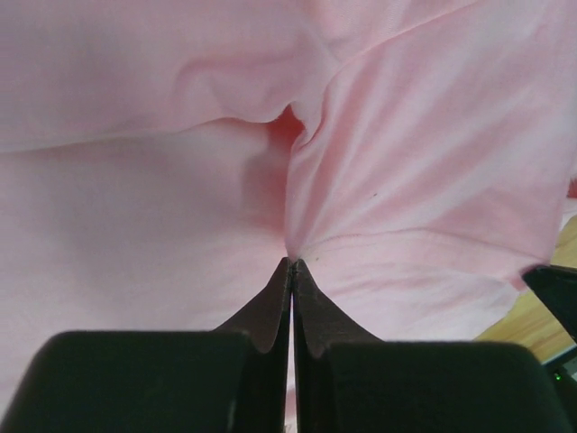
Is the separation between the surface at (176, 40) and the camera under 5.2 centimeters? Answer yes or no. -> No.
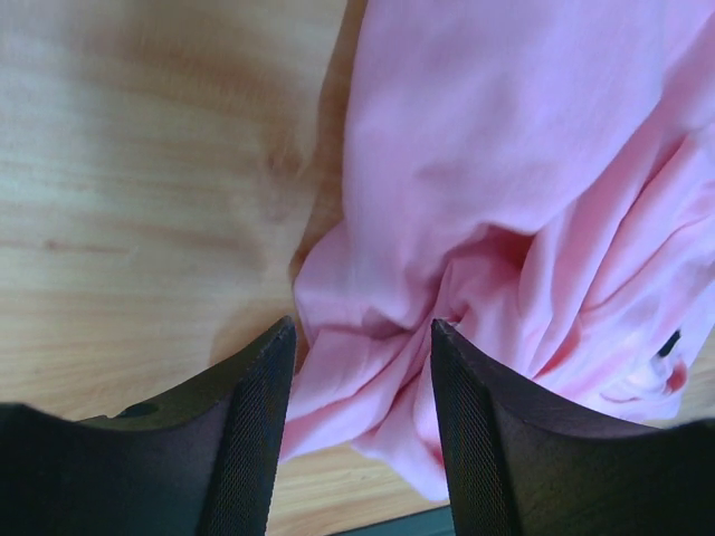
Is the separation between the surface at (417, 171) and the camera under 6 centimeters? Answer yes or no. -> No.
